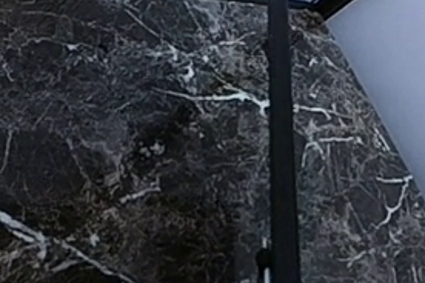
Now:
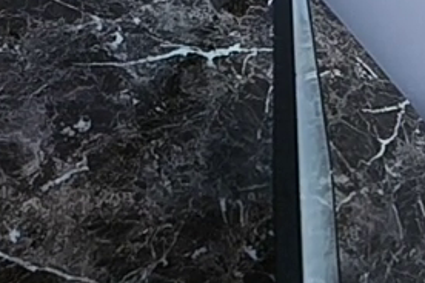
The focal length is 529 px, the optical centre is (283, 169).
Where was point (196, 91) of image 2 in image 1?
[249, 136]
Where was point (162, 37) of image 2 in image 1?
[225, 79]
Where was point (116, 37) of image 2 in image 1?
[188, 71]
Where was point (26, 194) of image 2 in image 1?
[107, 203]
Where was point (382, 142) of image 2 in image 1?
[389, 210]
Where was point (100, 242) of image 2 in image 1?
[166, 259]
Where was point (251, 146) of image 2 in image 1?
hidden
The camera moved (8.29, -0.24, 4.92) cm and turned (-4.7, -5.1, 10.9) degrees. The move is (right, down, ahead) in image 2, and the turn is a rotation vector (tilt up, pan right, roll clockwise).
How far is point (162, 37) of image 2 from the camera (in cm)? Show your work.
Same point in image 1: (225, 79)
Lens distortion: too large to triangulate
Depth by eye: about 48.6 cm
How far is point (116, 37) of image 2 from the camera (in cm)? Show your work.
Same point in image 1: (188, 71)
Lens distortion: too large to triangulate
Depth by eye: about 45.1 cm
